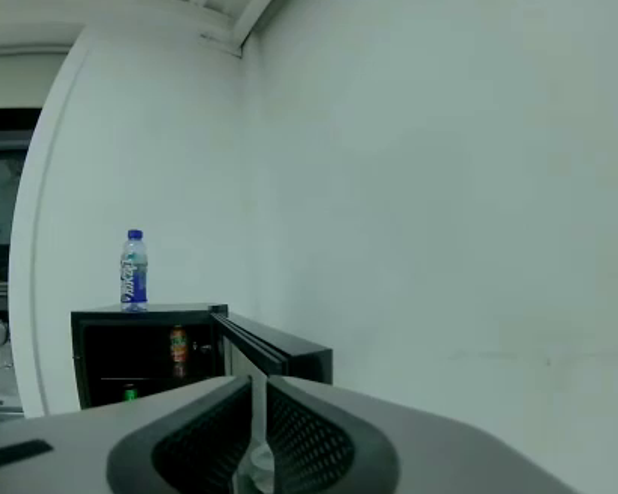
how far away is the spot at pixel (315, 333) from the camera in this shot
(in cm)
It's roughly 76.6 cm from the lens.
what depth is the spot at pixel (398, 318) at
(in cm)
56.1 cm from the camera.
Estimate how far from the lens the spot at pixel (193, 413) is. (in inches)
About 2.2 in from the camera.
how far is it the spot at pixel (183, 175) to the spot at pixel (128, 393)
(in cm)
It's about 89.0 cm.
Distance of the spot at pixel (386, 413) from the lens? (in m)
Roughly 0.066 m.
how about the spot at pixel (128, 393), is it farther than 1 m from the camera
no
